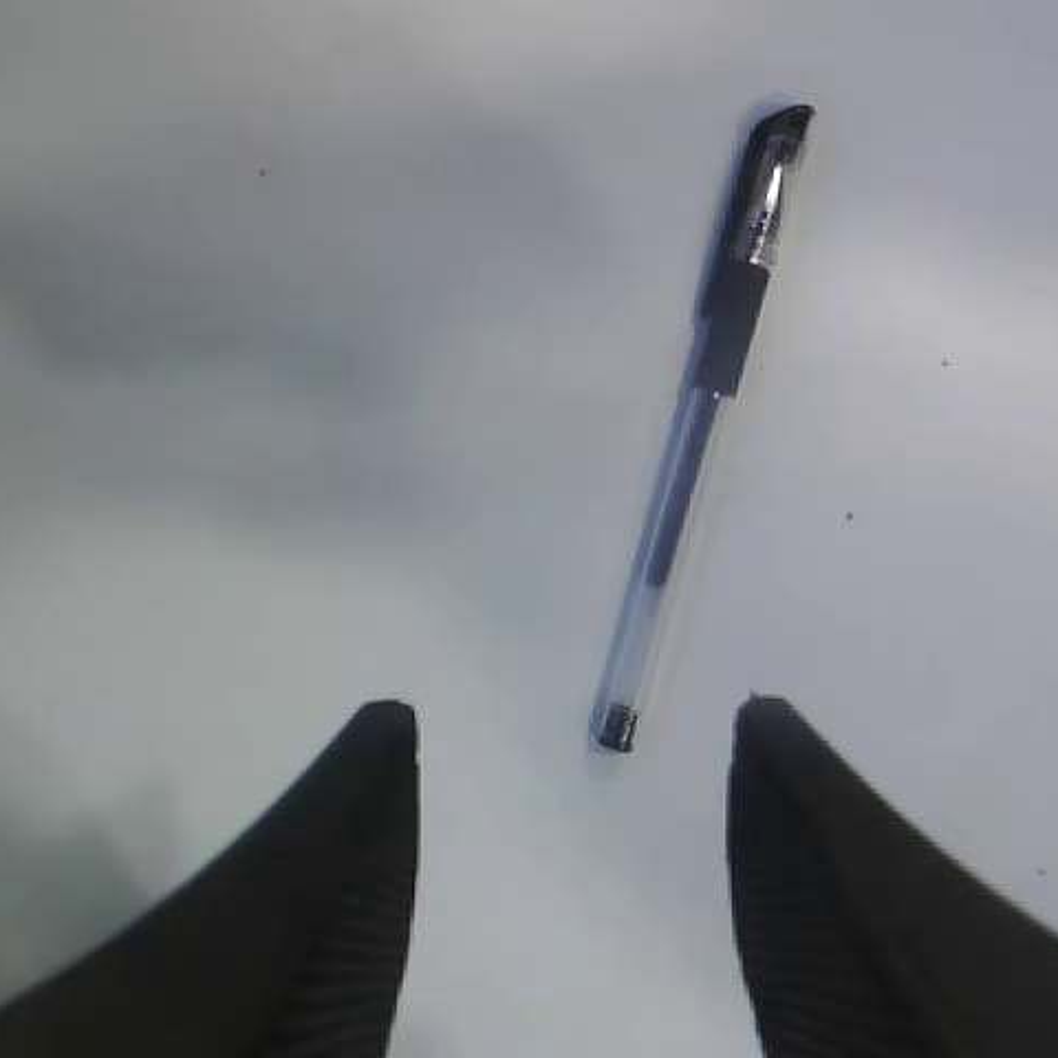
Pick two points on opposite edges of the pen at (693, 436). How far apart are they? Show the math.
Real span: about 15.0 cm
Edge pixels: (605, 745), (787, 109)
Apparent span = sqrt((787 - 605)^2 + (745 - 109)^2) = 662 px
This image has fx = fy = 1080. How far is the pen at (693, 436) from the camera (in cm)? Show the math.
Depth = focal length * real span / apparent span = 1080 * 15.0 / 662 = 24.5 cm
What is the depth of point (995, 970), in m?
0.070
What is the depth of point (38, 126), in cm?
24.8
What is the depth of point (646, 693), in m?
0.246
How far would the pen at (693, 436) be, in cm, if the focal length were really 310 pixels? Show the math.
Depth = focal length * real span / apparent span = 310 * 15.0 / 662 = 7.0 cm
